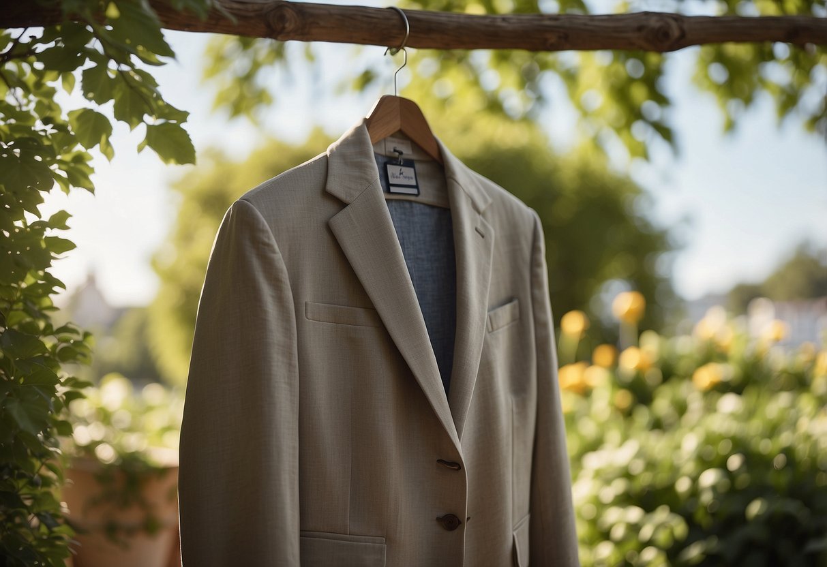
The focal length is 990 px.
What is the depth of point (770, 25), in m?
1.46
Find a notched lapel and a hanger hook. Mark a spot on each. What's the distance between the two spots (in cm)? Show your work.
Notched lapel: at (383, 262), depth ~ 111.4 cm
Hanger hook: at (400, 47), depth ~ 124.3 cm
Difference across the image ~ 27.4 cm
Depth difference = 124.3 - 111.4 = 12.9 cm
Distance = sqrt(difference across the image**2 + depth difference**2) = sqrt(27.4**2 + 12.9**2) = 30.3 cm
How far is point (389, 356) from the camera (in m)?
1.12
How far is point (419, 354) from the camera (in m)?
1.10
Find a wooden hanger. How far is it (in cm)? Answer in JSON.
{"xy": [402, 112], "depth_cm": 122.1}
